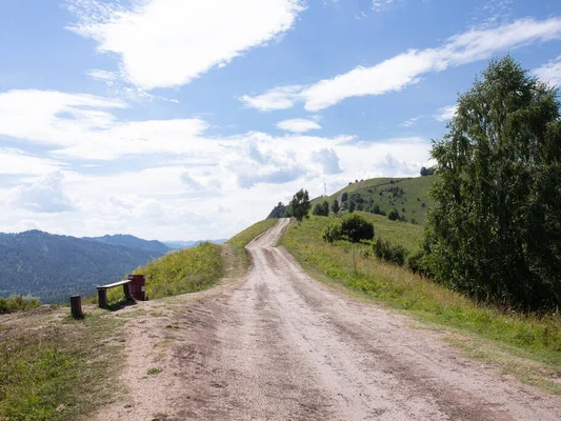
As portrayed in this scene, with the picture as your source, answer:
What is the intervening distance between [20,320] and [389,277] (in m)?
17.9

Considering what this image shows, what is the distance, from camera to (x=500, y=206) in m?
23.9

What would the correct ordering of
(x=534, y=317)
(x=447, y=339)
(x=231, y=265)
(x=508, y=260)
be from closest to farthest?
(x=447, y=339)
(x=534, y=317)
(x=508, y=260)
(x=231, y=265)

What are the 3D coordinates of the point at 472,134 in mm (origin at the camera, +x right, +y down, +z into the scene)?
(12705, -5052, 26130)

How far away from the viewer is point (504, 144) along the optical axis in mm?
24835

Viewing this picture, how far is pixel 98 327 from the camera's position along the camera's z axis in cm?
1056

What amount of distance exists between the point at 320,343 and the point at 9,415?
6.75 m

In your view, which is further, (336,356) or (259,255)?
(259,255)

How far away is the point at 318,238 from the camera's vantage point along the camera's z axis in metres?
59.9

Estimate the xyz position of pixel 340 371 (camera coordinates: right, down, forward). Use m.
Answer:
(1.23, 3.31, 8.08)

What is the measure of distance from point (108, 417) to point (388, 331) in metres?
8.19

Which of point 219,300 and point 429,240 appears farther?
point 429,240

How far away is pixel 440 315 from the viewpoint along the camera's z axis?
14306 millimetres

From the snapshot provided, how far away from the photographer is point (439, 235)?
2751 cm

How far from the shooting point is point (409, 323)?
12417mm

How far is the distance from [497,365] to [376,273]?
15900 mm

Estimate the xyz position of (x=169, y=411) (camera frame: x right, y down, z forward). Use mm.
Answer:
(-1587, 2879, 5593)

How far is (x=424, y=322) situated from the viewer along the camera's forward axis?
12619 mm

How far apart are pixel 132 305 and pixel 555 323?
13929mm

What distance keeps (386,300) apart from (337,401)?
37.4ft

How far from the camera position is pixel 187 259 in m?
32.2

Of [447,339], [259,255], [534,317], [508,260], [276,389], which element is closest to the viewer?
[276,389]

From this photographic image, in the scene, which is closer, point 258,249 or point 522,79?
point 522,79
